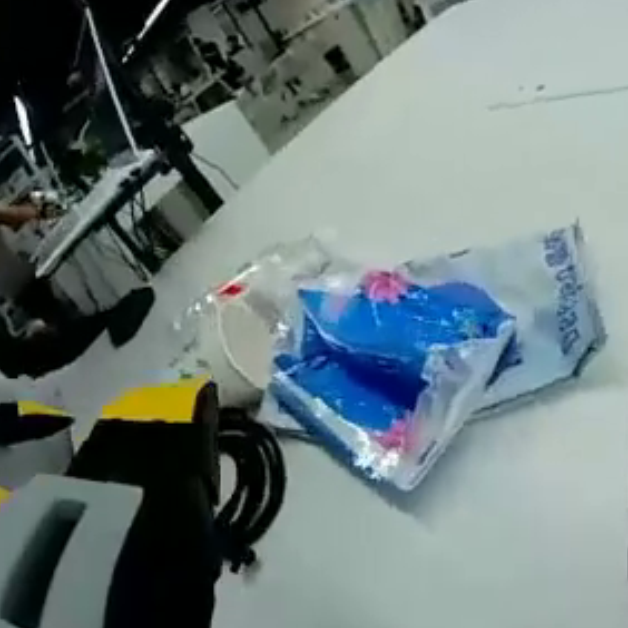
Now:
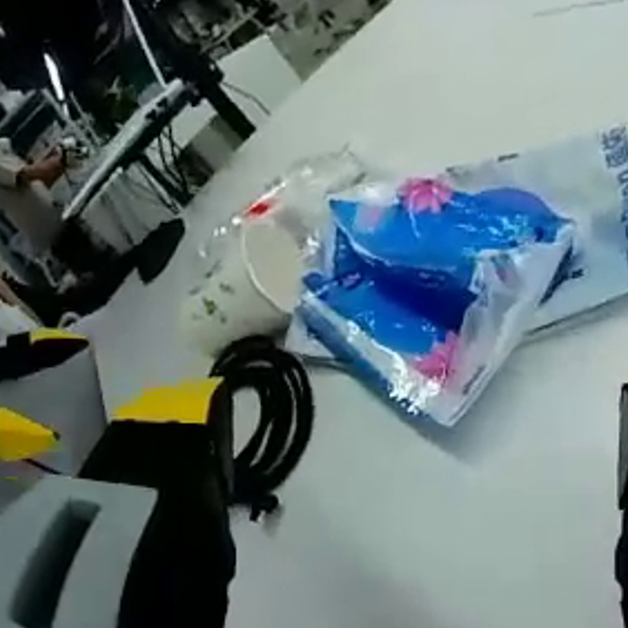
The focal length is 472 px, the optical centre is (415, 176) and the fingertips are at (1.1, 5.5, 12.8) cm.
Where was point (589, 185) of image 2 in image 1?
[529, 283]
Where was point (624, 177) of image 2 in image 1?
[561, 276]
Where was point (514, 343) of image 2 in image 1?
[462, 421]
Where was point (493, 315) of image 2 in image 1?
[442, 398]
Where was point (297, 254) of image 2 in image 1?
[269, 337]
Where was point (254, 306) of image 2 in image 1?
[230, 381]
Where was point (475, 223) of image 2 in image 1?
[429, 315]
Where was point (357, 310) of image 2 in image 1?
[324, 389]
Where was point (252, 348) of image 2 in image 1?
[227, 418]
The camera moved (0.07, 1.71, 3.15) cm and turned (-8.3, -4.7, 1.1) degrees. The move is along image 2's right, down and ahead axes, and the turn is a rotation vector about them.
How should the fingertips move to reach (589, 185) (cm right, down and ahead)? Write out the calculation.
Same point in image 1: (529, 283)
Lens distortion: too large to triangulate
Estimated depth ≈ 22.7 cm
Right of the camera ≈ 8.8 cm
Down from the camera ≈ 0.5 cm
From the fingertips = (right, down, depth) − fingertips = (8.8, 0.5, 22.7) − (1.1, 5.5, 12.8) = (7.7, -5.0, 9.9) cm
Between the fingers? no
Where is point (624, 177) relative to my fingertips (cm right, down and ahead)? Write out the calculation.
Same point in image 1: (561, 276)
Lens distortion: too large to triangulate
Estimated depth ≈ 21.2 cm
Right of the camera ≈ 10.1 cm
Down from the camera ≈ 0.0 cm
From the fingertips = (right, down, depth) − fingertips = (10.1, 0.0, 21.2) − (1.1, 5.5, 12.8) = (9.0, -5.5, 8.4) cm
Between the fingers? no
